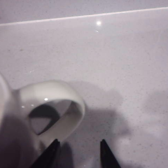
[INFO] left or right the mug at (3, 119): left
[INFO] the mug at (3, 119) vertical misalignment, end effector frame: up 30 millimeters
